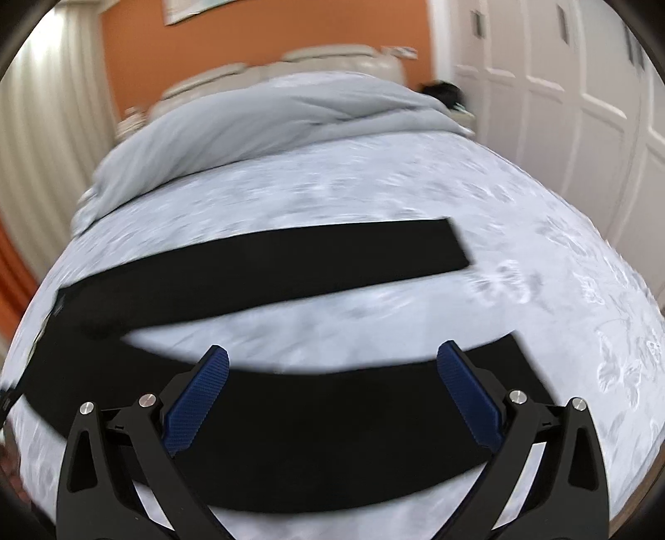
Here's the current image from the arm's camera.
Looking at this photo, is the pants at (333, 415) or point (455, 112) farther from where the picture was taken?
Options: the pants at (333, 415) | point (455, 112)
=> point (455, 112)
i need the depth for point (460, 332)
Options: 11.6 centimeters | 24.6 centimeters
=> 24.6 centimeters
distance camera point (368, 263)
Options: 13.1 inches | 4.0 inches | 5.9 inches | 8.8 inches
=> 13.1 inches
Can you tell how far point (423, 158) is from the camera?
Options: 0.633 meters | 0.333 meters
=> 0.633 meters
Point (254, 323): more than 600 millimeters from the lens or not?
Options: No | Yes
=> No
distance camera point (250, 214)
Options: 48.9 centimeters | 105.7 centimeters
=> 48.9 centimeters
